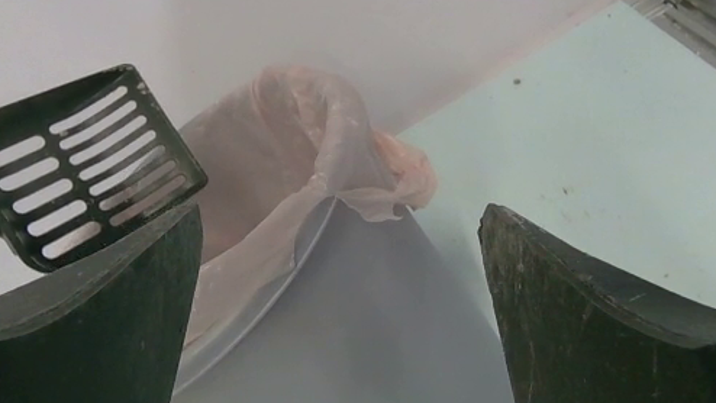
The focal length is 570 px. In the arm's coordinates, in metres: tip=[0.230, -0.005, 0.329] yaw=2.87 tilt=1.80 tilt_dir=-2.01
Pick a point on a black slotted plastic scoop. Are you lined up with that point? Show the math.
Black slotted plastic scoop: pixel (74, 165)
Where the gripper would land if lowered straight down: below the image
Gap right in the image ≈ -0.175 m
Gap up in the image ≈ 0.148 m
Image right, in the arm's axes = (cos(yaw), sin(yaw)) = (cos(2.87), sin(2.87)) = (-0.963, 0.268)
Image up, in the arm's axes = (-sin(yaw), cos(yaw)) = (-0.268, -0.963)
Move = gap right · image right + gap up · image up = -0.175 · (-0.963, 0.268) + 0.148 · (-0.268, -0.963) = (0.129, -0.189) m
New position = tip + move = (0.230, -0.005) + (0.129, -0.189) = (0.359, -0.194) m
Distance to move = √(0.129² + (-0.189)²) = 0.229 m
Lined up (within 0.02 m)? 0.229 ≥ 0.02, so no
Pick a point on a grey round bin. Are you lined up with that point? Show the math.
Grey round bin: pixel (355, 384)
Where the gripper would land if lowered straight down: below the image
Gap right in the image ≈ -0.092 m
Gap up in the image ≈ 0.063 m
Image right, in the arm's axes = (cos(yaw), sin(yaw)) = (cos(2.87), sin(2.87)) = (-0.963, 0.268)
Image up, in the arm's axes = (-sin(yaw), cos(yaw)) = (-0.268, -0.963)
Move = gap right · image right + gap up · image up = -0.092 · (-0.963, 0.268) + 0.063 · (-0.268, -0.963) = (0.072, -0.085) m
New position = tip + move = (0.230, -0.005) + (0.072, -0.085) = (0.302, -0.090) m
Distance to move = √(0.072² + (-0.085)²) = 0.111 m
Lined up (within 0.02 m)? 0.111 ≥ 0.02, so no
